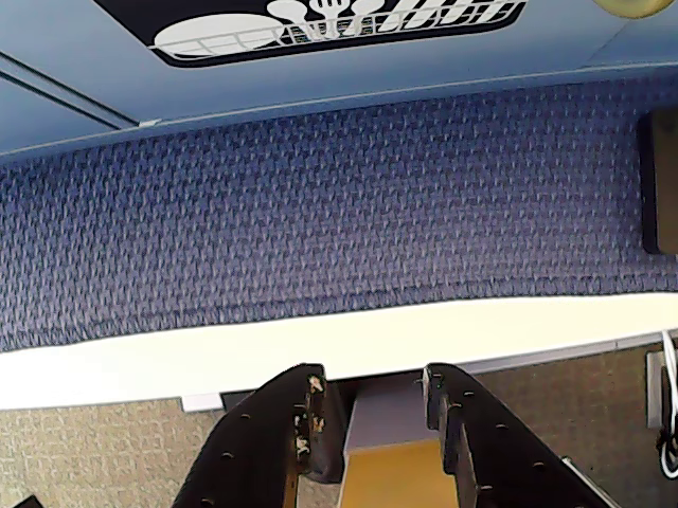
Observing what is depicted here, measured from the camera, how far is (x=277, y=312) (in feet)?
1.126

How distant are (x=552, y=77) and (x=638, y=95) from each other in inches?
1.72

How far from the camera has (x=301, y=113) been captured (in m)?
0.332

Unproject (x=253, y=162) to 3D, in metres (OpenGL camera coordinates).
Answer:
(-0.053, 0.042, -0.333)

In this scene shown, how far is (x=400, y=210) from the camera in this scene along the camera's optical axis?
335mm

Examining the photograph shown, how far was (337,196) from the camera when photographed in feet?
1.098

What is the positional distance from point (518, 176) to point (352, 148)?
0.081 m

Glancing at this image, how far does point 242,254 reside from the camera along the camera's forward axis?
0.338 meters

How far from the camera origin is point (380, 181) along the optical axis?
1.095 ft

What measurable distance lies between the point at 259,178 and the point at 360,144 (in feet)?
0.169

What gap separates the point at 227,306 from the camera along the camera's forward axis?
13.45 inches

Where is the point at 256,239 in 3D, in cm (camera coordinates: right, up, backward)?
(-5.2, 0.5, -33.7)

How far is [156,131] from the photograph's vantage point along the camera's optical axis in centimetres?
33.0

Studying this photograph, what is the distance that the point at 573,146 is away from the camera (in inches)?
13.05

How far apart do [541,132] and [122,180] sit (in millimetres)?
205

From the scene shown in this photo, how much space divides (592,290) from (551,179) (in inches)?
2.34

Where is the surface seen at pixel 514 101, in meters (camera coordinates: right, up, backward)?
(0.072, 0.072, -0.330)
